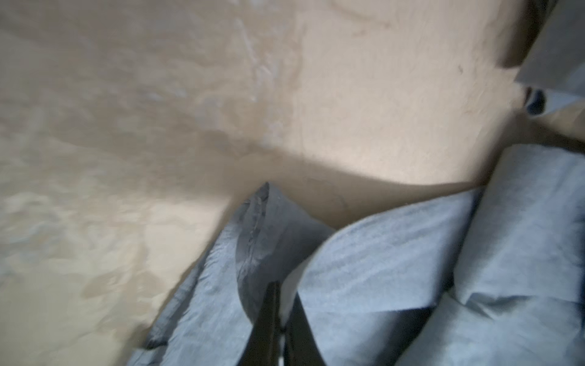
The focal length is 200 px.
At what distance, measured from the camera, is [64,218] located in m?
0.111

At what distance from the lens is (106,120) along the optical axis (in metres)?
0.100

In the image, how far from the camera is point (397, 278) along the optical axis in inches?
5.05

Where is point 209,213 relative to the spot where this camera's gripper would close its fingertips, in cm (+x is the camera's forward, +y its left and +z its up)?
(2.5, 4.1, 3.1)

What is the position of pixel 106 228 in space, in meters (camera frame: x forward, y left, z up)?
(0.116, 0.098, -0.027)

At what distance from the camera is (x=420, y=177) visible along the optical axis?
126mm

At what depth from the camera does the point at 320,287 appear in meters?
0.123

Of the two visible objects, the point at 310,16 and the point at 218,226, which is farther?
the point at 218,226

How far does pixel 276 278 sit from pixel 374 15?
0.140 m

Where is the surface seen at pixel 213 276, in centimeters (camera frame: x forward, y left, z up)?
(12.8, 4.2, -5.8)

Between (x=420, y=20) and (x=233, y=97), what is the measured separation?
101 mm

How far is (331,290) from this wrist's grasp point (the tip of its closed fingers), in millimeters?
45

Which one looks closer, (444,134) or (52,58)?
(52,58)

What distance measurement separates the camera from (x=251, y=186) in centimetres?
11.7

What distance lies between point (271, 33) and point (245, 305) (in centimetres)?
13.9

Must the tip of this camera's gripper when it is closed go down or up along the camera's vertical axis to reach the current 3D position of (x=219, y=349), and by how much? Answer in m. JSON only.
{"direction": "down", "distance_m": 0.061}

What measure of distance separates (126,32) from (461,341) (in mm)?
238

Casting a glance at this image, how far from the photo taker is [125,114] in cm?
10.0

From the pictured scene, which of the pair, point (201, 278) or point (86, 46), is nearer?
point (86, 46)

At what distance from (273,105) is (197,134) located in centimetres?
4.2

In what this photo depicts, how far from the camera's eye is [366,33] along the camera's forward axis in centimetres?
10.2

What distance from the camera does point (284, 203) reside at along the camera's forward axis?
0.118 m

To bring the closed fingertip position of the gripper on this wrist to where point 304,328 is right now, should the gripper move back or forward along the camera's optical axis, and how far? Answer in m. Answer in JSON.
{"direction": "back", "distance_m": 0.026}

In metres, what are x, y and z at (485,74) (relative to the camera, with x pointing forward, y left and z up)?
(0.114, -0.115, 0.053)

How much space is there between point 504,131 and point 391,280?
0.360 ft
